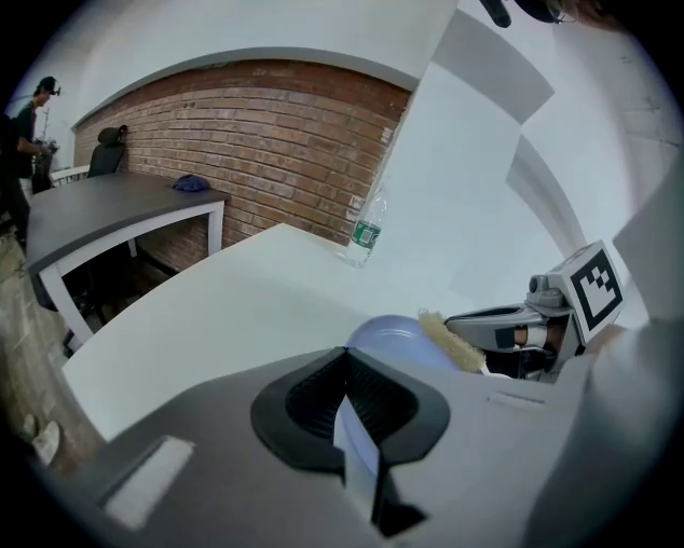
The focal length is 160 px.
(1) Looking at this photo, is the plate seen at x=393, y=334 farther from the camera than the sponge seen at x=448, y=339?
Solution: yep
(2) Estimate the camera's range to the surface at x=408, y=313. Use cm. Round it. Spell it out.
Solution: thirty-four centimetres
(3) In three-dimensional space, how far apart are the sponge seen at x=448, y=339 and the surface at x=408, y=313? Use cm. Round it. Spell it out.
Solution: twenty centimetres
(4) Between the surface at x=224, y=353 and the surface at x=355, y=238, which is nearer the lens?
Solution: the surface at x=224, y=353
